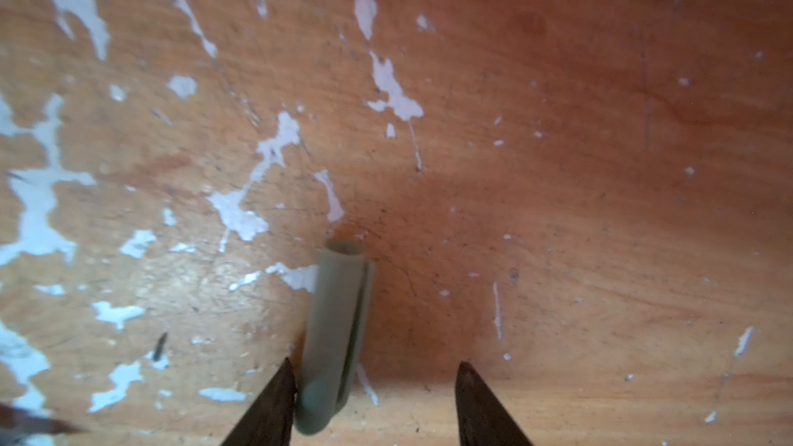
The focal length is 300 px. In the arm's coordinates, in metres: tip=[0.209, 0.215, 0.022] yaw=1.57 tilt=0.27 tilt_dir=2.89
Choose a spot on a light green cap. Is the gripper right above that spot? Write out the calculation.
Light green cap: at (335, 334)
Where the gripper would land: (371, 360)
Error right in the picture ≈ -0.011 m
Error up in the picture ≈ 0.017 m
Picture right, in the arm's axes = (cos(yaw), sin(yaw)) = (cos(1.57), sin(1.57)) = (0.001, 1.000)
Picture up, in the arm's axes = (-sin(yaw), cos(yaw)) = (-1.000, 0.001)
Move = error right × picture right + error up × picture up = -0.011 × (0.001, 1.000) + 0.017 × (-1.000, 0.001) = (-0.017, -0.011) m
Goal = tip + move = (0.209, 0.215) + (-0.017, -0.011) = (0.192, 0.204) m
Distance to move = √((-0.017)² + (-0.011)²) = 0.02025 m
Lined up (within 0.02 m)? 0.02025 ≥ 0.02, so no
